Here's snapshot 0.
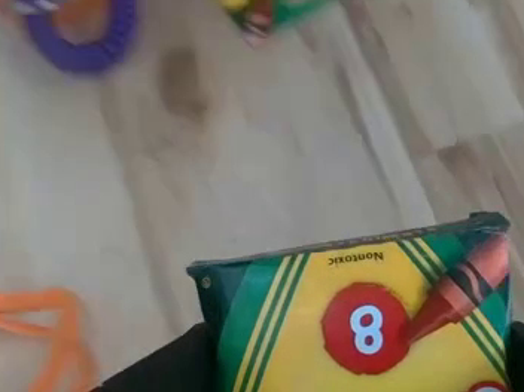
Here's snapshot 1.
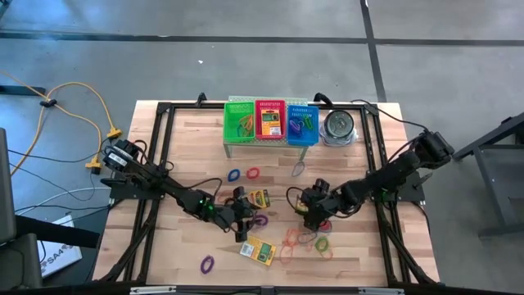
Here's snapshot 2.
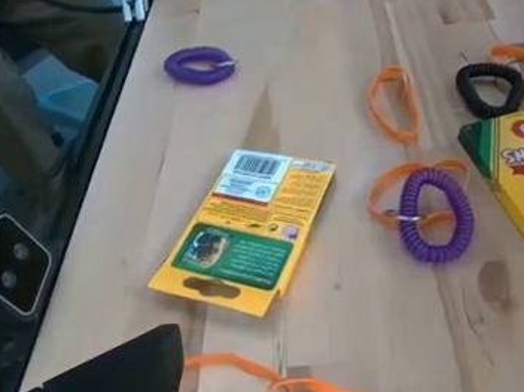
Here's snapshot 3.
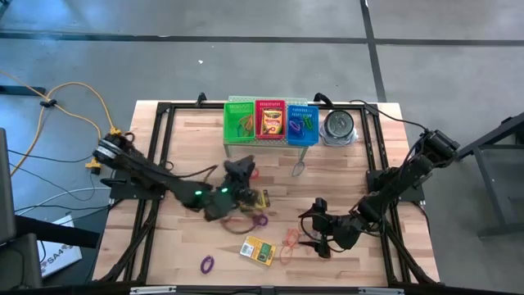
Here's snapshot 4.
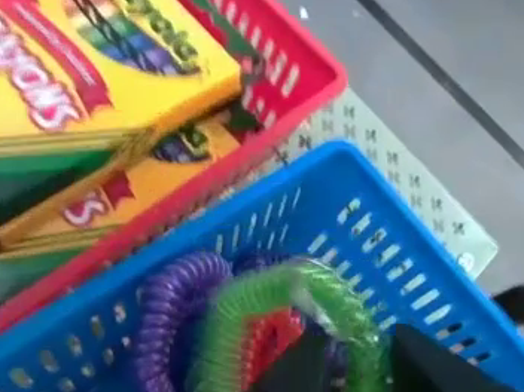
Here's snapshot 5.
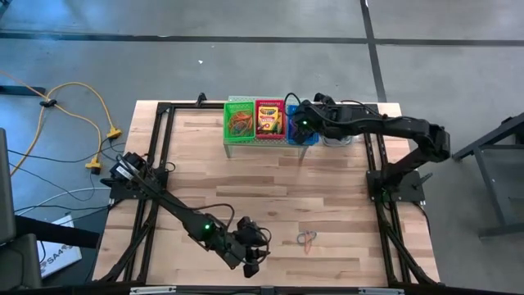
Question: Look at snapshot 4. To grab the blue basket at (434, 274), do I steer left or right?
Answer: Right.

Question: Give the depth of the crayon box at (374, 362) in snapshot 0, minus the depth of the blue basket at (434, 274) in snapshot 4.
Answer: -7.3 cm.

